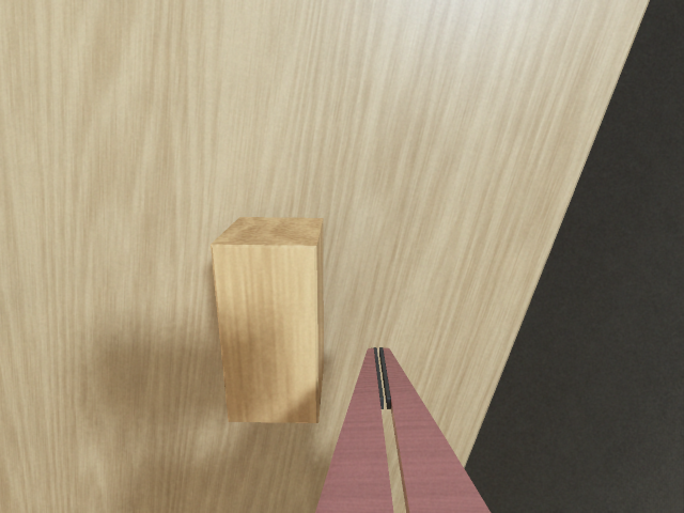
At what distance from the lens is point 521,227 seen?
0.682ft

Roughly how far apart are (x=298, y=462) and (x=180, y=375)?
0.095 meters

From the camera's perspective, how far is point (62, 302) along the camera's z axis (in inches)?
8.83

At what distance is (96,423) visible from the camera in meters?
0.251

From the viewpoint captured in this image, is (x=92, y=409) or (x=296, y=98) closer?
(x=296, y=98)

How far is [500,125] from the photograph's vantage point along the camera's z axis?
7.54 inches

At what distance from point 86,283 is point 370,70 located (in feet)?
0.615

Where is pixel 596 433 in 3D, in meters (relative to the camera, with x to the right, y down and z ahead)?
(0.247, 0.172, 0.389)

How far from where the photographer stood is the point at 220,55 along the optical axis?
0.599 feet

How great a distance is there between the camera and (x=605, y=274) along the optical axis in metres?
0.419

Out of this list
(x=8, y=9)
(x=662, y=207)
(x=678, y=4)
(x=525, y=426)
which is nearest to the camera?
(x=8, y=9)

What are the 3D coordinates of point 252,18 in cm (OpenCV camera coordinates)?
(-4.0, -10.6, 17.8)

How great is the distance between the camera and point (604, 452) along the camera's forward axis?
375 millimetres

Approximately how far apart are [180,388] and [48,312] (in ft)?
0.278

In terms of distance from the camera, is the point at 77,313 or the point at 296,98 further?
the point at 77,313

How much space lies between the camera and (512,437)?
0.530m

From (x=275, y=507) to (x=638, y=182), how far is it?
438 mm
